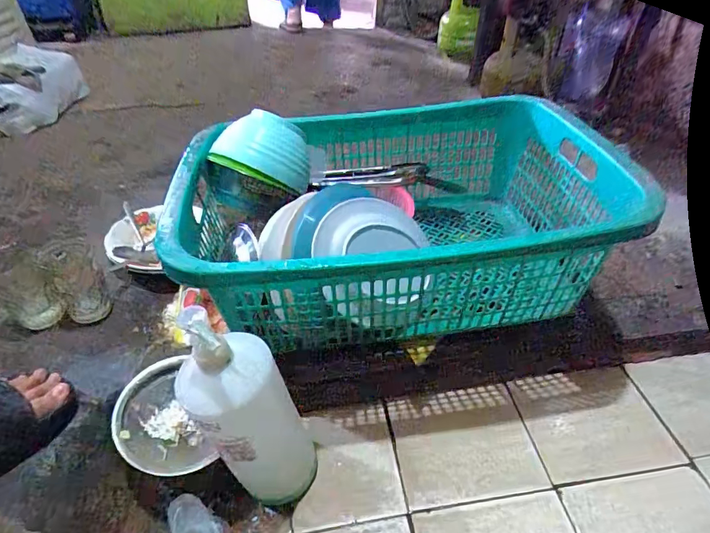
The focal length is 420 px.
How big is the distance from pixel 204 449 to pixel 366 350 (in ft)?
0.84

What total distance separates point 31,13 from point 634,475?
8.452 ft

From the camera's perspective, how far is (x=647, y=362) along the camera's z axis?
0.69m

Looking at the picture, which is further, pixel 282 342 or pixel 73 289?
pixel 73 289

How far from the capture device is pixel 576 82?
4.924ft

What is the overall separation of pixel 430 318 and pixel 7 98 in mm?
1301

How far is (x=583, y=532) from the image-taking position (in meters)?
0.52

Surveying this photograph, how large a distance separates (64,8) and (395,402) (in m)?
2.17

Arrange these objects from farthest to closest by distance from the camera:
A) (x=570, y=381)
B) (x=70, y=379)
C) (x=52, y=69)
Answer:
(x=52, y=69), (x=570, y=381), (x=70, y=379)

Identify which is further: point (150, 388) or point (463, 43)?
point (463, 43)

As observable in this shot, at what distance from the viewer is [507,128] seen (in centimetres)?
78.1

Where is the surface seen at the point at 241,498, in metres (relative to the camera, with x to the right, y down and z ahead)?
(-0.153, 0.312, 0.568)

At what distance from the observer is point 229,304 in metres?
0.52

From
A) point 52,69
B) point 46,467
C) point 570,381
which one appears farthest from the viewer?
point 52,69

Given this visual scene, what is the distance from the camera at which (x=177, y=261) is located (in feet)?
1.50

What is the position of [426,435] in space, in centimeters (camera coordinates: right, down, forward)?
(10.7, 25.3, 63.1)

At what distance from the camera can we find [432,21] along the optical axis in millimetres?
1880

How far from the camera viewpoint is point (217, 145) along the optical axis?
630mm

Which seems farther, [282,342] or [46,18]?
[46,18]

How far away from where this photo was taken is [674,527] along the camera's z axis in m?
0.52

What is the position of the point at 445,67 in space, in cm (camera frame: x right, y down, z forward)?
(39.7, -87.1, 184.3)

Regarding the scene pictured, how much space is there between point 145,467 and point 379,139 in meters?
0.63

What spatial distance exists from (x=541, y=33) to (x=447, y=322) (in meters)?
1.11
